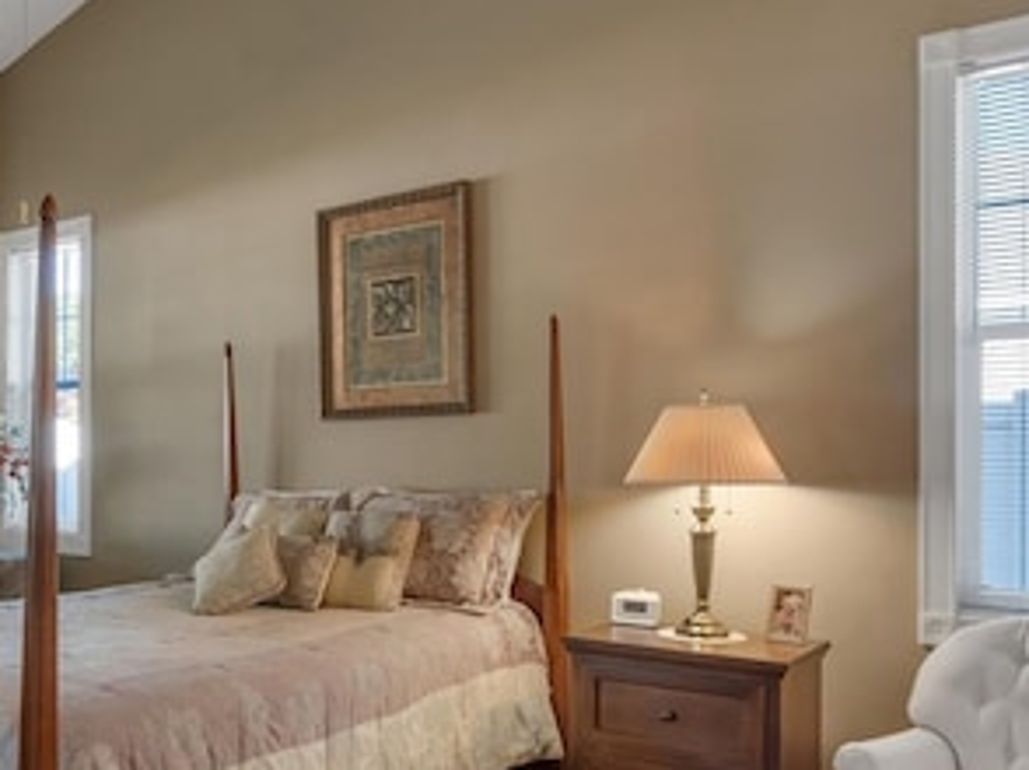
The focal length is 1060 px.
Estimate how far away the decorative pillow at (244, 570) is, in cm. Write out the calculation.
Edges: (192, 572), (283, 572)
Physical size ~ 31.0 cm
Size in pixels = 283 - 192 = 91 px
Distance from the camera = focal length * physical size / size in pixels = 1060 * 31.0 / 91 = 361.1 cm
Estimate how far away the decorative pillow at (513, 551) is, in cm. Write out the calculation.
Edges: (529, 490), (491, 598)
Physical size ~ 41.0 cm
Size in pixels = sqrt((529 - 491)**2 + (598 - 490)**2) = 114 px
Distance from the camera = focal length * physical size / size in pixels = 1060 * 41.0 / 114 = 381.2 cm
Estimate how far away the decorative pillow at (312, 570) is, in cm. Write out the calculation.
Edges: (307, 537), (307, 611)
Physical size ~ 25.3 cm
Size in pixels = 611 - 537 = 74 px
Distance from the camera = focal length * physical size / size in pixels = 1060 * 25.3 / 74 = 362.4 cm
